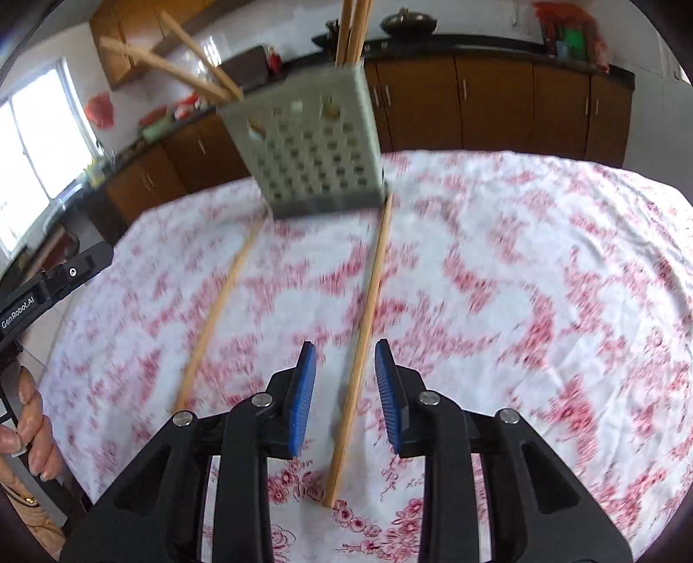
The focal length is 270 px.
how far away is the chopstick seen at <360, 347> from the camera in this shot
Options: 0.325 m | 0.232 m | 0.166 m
0.166 m

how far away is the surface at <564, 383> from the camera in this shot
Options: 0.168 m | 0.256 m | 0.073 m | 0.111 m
0.111 m

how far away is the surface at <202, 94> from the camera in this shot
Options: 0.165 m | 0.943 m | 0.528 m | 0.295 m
0.165 m

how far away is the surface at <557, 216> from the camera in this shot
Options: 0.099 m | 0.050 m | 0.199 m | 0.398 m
0.199 m

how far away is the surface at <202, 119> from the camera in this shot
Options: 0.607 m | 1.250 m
1.250 m

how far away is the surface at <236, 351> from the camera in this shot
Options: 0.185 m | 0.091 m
0.185 m

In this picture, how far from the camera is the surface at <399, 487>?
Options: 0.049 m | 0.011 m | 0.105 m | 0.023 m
0.105 m

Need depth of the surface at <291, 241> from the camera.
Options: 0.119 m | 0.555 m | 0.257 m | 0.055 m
0.257 m

